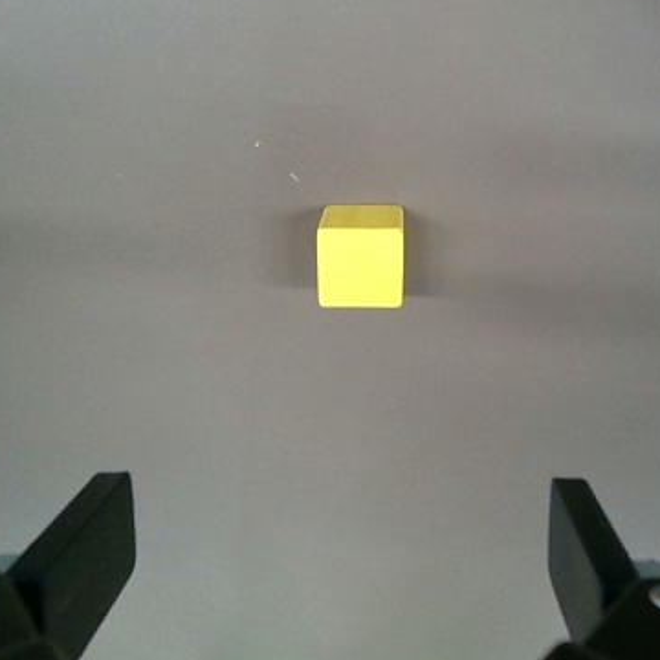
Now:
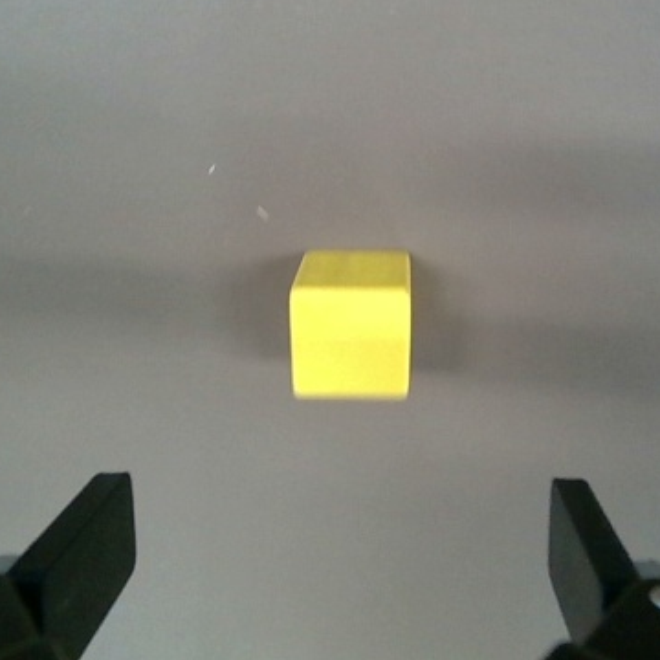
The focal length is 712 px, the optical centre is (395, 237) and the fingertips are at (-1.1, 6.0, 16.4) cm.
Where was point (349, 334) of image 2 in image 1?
[360, 262]
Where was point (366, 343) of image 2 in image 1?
[373, 267]
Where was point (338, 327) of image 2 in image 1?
[352, 256]
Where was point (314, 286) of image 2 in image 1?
[334, 227]
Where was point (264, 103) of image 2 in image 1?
[296, 96]
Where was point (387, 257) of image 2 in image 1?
[388, 208]
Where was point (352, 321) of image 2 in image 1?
[363, 252]
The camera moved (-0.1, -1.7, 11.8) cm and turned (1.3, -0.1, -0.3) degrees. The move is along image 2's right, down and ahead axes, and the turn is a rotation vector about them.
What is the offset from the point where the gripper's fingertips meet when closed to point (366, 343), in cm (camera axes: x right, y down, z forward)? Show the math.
In image 1: (373, 267)
Lens distortion: small
With the camera's turn undone = (373, 267) rotated by (-1.3, 0.1, 0.3) degrees = (374, 283)
Shift in y = 283 − 343 = -60 px
Pixels from centre = 283 − 237 = 46 px
Depth = (focal length × move down − pixels from centre × move ahead) / shift = (712 × (-1.7) − 46 × 11.8) / (-60) = (-1210.4 − 542.8) / (-60) = -1753.2 / (-60) = 29.2 cm
Right of the camera = (x − centre x) × depth / focal length = (366 − 395) × 29.2 / 712 = -1.2 cm
Down from the camera = (y − centre y) × depth / focal length = (343 − 237) × 29.2 / 712 = 4.3 cm
From the fingertips = (right, down, depth) − fingertips = (-1.2, 4.3, 29.2) − (-1.1, 6.0, 16.4) = (-0.1, -1.7, 12.8) cm
Between the fingers? no
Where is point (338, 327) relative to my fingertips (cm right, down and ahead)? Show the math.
In image 1: (352, 256)
Lens distortion: small
With the camera's turn undone = (352, 256) rotated by (-1.3, 0.1, 0.3) degrees = (353, 272)
Shift in y = 272 − 327 = -55 px
Pixels from centre = 272 − 237 = 35 px
Depth = (focal length × move down − pixels from centre × move ahead) / shift = (712 × (-1.7) − 35 × 11.8) / (-55) = (-1210.4 − 413) / (-55) = -1623.4 / (-55) = 29.5 cm
Right of the camera = (x − centre x) × depth / focal length = (338 − 395) × 29.5 / 712 = -2.4 cm
Down from the camera = (y − centre y) × depth / focal length = (327 − 237) × 29.5 / 712 = 3.7 cm
From the fingertips = (right, down, depth) − fingertips = (-2.4, 3.7, 29.5) − (-1.1, 6.0, 16.4) = (-1.3, -2.3, 13.1) cm
Between the fingers? no
